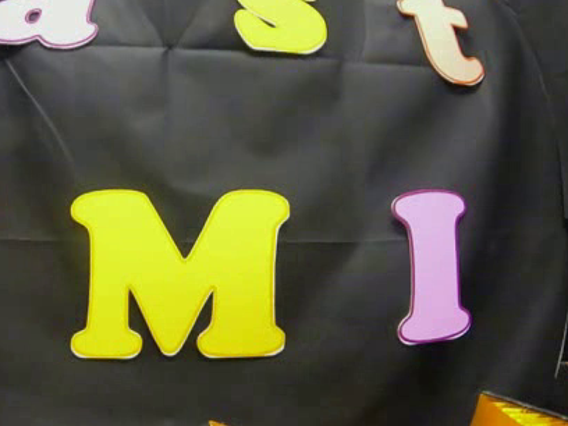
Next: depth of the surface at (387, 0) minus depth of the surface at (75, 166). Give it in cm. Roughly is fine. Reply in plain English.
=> The surface at (387, 0) sits deeper in the scene than the surface at (75, 166), by 30 cm.
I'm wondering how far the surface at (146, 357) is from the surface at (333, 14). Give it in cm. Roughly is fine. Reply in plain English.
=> The direct distance between the surface at (333, 14) and the surface at (146, 357) works out to 81 cm.
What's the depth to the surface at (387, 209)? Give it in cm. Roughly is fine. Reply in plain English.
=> From the viewpoint of this photo, the surface at (387, 209) is 78 cm away.
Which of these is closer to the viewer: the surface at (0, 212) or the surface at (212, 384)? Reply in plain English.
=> When the surface at (0, 212) and the surface at (212, 384) are compared by distance to the camera, the closer is the surface at (0, 212).
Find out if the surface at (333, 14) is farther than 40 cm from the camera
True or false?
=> True
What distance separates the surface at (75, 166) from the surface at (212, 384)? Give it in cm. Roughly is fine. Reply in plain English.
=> Going straight from the surface at (75, 166) to the surface at (212, 384) covers 44 cm.
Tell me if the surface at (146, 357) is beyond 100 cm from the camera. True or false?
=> False
